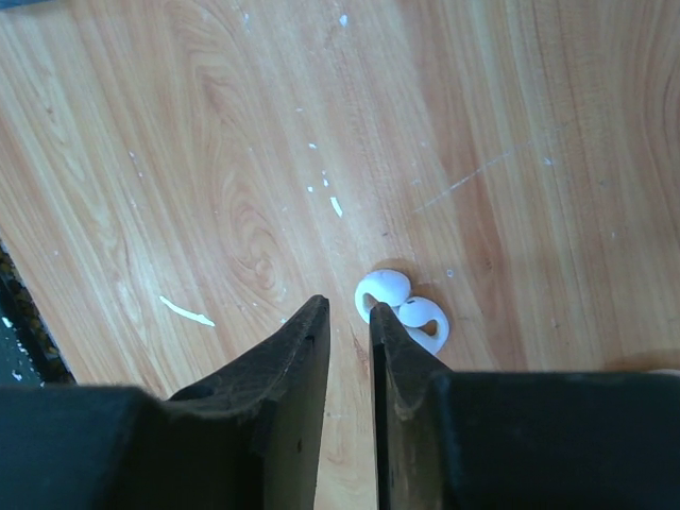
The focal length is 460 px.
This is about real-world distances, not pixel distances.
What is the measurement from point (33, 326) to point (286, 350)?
0.942 ft

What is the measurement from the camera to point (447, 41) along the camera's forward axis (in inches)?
6.11

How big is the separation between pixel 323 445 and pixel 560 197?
0.173 m

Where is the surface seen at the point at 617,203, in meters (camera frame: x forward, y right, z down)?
(0.153, 0.097, -0.018)

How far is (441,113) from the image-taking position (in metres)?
0.164

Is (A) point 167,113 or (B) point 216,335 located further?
(B) point 216,335

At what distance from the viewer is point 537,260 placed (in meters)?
0.170

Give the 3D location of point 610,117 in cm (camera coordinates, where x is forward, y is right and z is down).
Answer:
(14.5, 9.0, -4.6)

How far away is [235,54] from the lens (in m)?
0.185

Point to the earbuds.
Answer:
(401, 303)

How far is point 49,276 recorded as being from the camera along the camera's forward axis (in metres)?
0.273

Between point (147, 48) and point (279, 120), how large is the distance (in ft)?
0.221

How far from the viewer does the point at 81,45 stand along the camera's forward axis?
209mm

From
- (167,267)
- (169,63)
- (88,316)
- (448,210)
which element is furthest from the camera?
(88,316)

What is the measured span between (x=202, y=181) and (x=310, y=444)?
0.446 ft

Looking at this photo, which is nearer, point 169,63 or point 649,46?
point 649,46

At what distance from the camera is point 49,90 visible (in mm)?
225

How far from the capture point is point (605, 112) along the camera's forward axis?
5.72 inches
